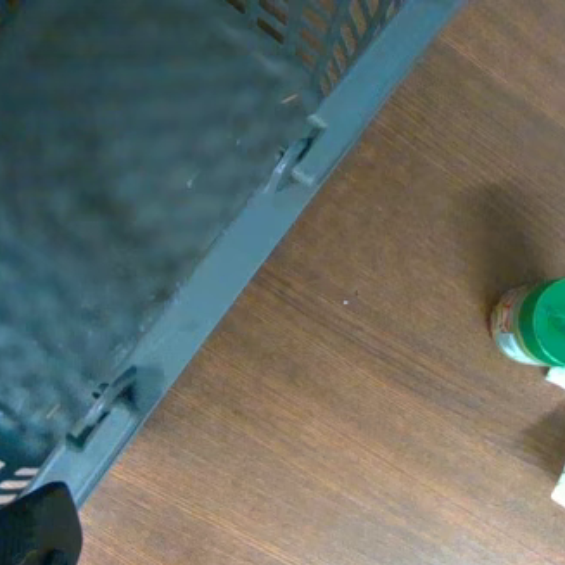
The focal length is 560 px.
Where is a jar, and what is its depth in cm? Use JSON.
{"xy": [552, 322], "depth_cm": 40.6}
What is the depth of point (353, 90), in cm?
21.5
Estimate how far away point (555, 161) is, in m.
0.505
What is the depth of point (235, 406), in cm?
45.0
